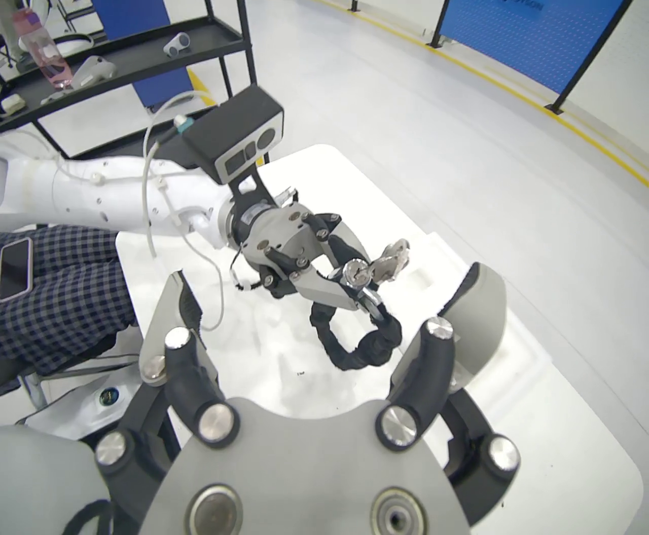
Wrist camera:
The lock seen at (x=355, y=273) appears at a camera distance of 15.9cm.
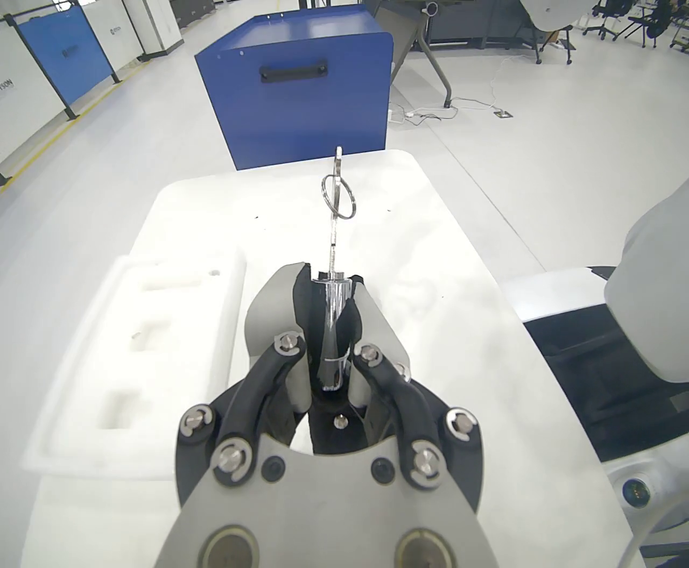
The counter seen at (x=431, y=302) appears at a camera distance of 35.0cm.
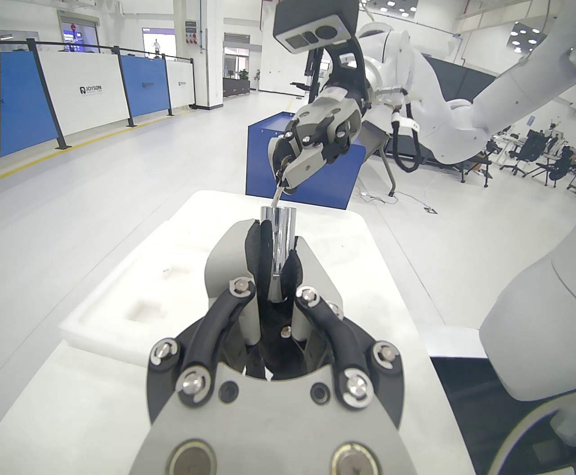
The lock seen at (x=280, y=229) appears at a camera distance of 12.0cm.
